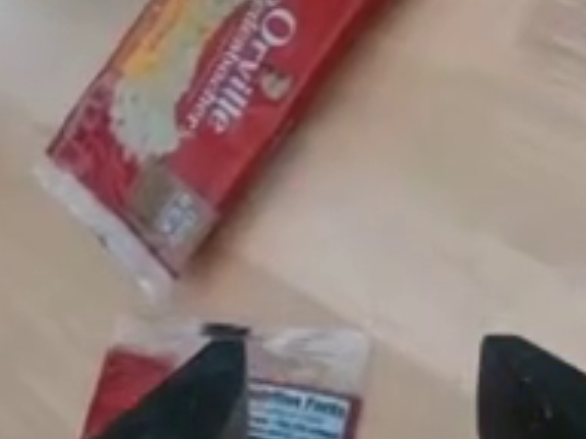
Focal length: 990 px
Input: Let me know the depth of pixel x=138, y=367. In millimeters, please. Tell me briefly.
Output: Looking through the camera, pixel x=138, y=367 is about 371 mm away.
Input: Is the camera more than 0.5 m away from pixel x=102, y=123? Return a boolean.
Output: False
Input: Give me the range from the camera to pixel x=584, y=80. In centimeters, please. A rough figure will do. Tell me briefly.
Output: The depth of pixel x=584, y=80 is 32 cm.
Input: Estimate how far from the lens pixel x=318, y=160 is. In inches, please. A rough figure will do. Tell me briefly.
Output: The distance from the camera to pixel x=318, y=160 is 14 in.
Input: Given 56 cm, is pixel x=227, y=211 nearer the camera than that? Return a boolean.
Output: True
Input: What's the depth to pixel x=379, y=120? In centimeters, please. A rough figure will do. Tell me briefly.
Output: Measured from the camera, pixel x=379, y=120 is 36 cm away.
